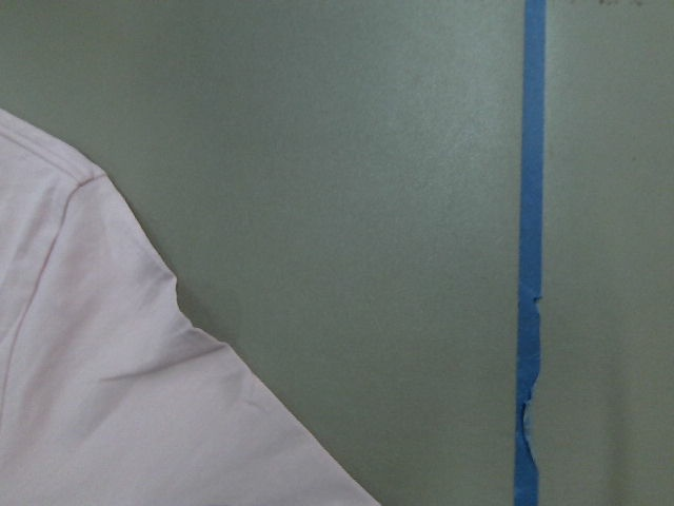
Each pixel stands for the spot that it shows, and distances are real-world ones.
### Let me check the distance from point (46, 400) to point (634, 215). Answer in a sentence.
The straight-line distance between point (46, 400) and point (634, 215) is 277 millimetres.

### Point (440, 89) is how far from point (8, 352)? Answer in a sentence.
The straight-line distance between point (8, 352) and point (440, 89) is 237 millimetres.

### How far is point (468, 445) from where the picture was taken? Answer in a sentence.
Point (468, 445) is at a depth of 206 millimetres.

### Has point (149, 169) got more than 100 millimetres of space between it and the camera?
yes

### From where this photo was taken, how far away is point (46, 400)? Answer in a sentence.
From the viewpoint of this photo, point (46, 400) is 219 millimetres away.

### What depth does the camera see point (440, 89) at? Answer in a sentence.
Looking through the camera, point (440, 89) is about 234 millimetres away.

### How distant is point (468, 445) from point (149, 169)? Answer in a sentence.
The 3D distance between point (149, 169) and point (468, 445) comes to 193 millimetres.

### What's the camera's distance to point (8, 352)? Answer in a sentence.
Point (8, 352) sits 223 millimetres from the camera.

